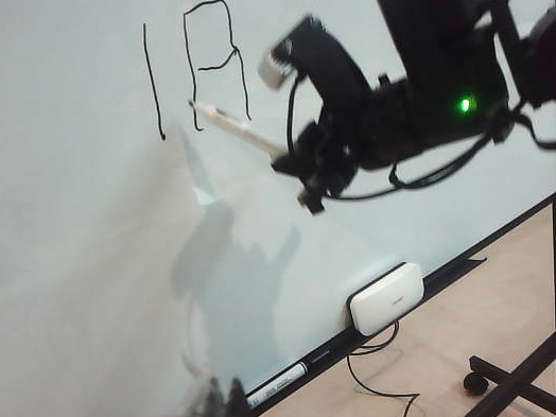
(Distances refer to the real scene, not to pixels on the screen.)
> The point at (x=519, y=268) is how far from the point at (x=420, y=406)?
Around 784mm
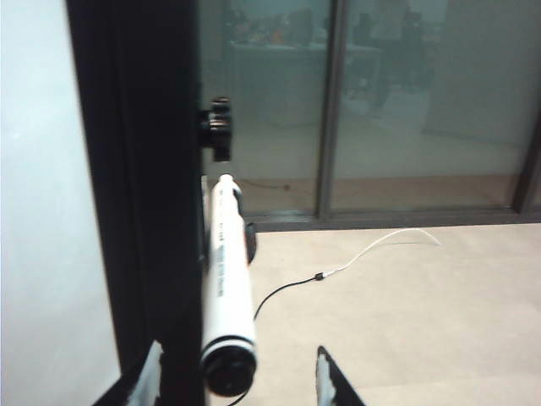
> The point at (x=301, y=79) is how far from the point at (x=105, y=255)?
Around 1668mm
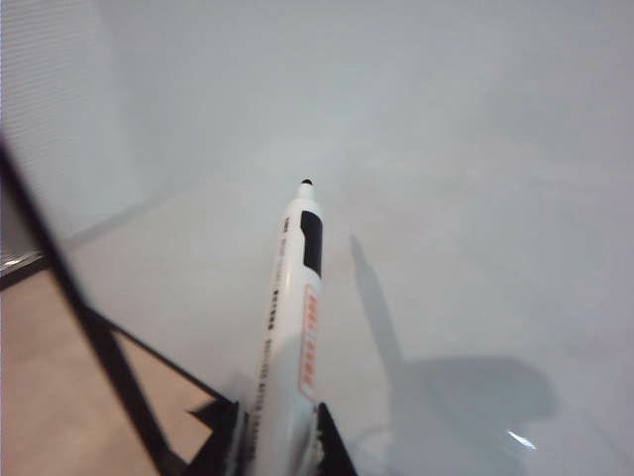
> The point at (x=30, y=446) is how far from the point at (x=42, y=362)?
Around 390mm
